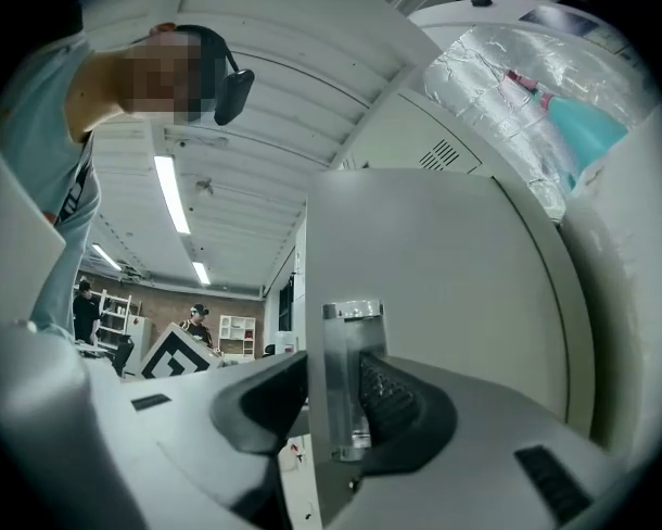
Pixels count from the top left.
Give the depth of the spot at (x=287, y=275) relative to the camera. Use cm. 333.8 cm.
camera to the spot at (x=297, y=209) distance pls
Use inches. 84.9 in.
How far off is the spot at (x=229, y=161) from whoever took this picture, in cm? 143.2 cm.
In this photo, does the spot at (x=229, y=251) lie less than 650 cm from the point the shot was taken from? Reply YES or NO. YES.
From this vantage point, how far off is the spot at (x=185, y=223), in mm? 1584 mm.
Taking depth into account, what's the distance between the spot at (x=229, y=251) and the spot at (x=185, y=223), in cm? 130.0 cm.
